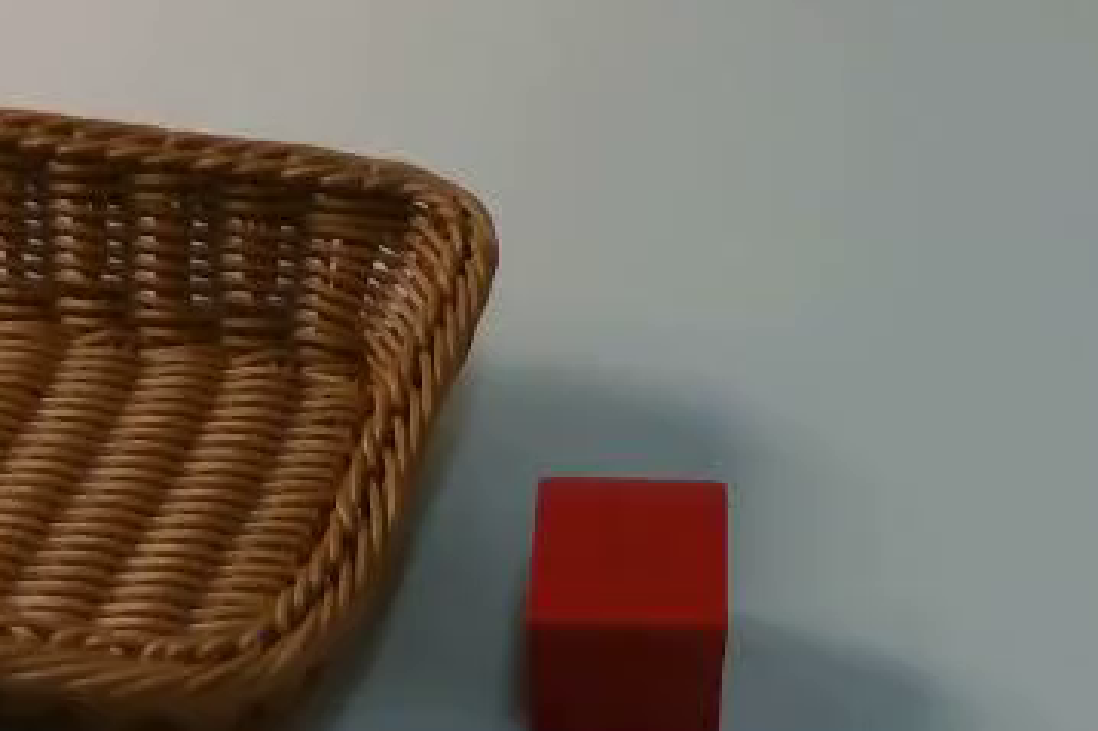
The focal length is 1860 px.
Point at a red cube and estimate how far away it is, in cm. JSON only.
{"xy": [625, 579], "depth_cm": 45.1}
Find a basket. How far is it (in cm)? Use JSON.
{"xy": [81, 396], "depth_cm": 55.2}
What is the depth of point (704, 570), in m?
0.46
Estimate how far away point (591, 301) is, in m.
0.60
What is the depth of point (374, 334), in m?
0.56
